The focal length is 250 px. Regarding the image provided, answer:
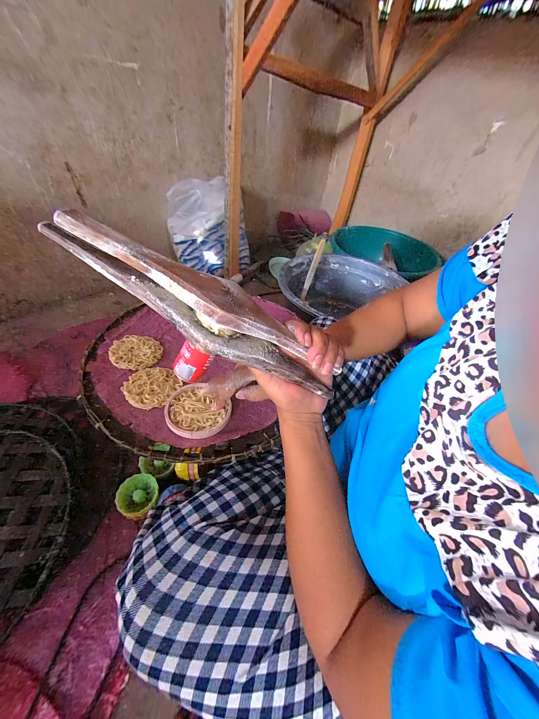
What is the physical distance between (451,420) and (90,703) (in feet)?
1.705

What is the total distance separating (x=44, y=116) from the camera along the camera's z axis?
1.820 ft

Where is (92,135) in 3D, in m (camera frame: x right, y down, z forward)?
(-0.438, -0.555, 0.627)

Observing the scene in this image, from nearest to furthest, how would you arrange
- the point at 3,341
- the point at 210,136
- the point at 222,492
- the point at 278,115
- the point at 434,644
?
1. the point at 434,644
2. the point at 222,492
3. the point at 3,341
4. the point at 210,136
5. the point at 278,115

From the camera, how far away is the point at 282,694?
21.8 centimetres

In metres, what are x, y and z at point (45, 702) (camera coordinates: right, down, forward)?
(-0.263, 0.403, 0.297)

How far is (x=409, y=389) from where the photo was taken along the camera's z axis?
264 millimetres

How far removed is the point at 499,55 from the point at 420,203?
0.398 metres

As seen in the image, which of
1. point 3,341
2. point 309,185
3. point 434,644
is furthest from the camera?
point 309,185

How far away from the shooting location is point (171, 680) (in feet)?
0.705

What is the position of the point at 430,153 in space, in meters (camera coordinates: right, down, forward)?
(0.609, -0.781, 0.958)

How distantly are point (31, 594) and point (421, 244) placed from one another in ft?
4.760

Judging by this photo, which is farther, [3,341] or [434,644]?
[3,341]

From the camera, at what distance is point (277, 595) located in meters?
0.244

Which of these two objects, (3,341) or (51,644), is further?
(3,341)

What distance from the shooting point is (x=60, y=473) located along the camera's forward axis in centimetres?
43.0

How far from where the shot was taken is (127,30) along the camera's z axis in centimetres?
57.7

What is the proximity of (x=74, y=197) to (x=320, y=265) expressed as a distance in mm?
755

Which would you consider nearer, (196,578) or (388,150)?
(196,578)

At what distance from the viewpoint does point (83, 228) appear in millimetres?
185

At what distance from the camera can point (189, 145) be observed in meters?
0.789

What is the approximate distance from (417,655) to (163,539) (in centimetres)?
23.5

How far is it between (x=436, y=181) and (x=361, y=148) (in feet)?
1.055
